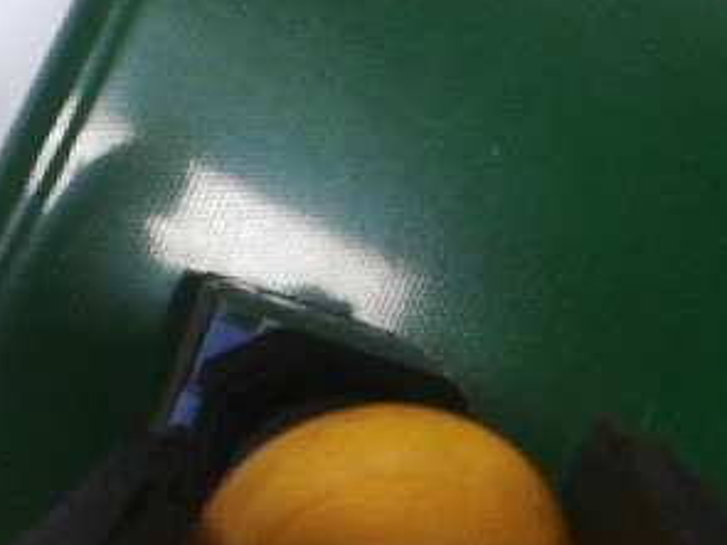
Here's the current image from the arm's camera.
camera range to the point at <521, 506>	12.1 centimeters.
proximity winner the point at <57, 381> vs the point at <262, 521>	The point at <262, 521>.
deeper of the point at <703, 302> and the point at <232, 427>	The point at <703, 302>.
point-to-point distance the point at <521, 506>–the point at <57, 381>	8.5 centimeters.
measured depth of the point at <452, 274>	19.1 centimeters.
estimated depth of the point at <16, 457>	17.9 centimeters.
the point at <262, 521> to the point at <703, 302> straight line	10.8 centimeters.
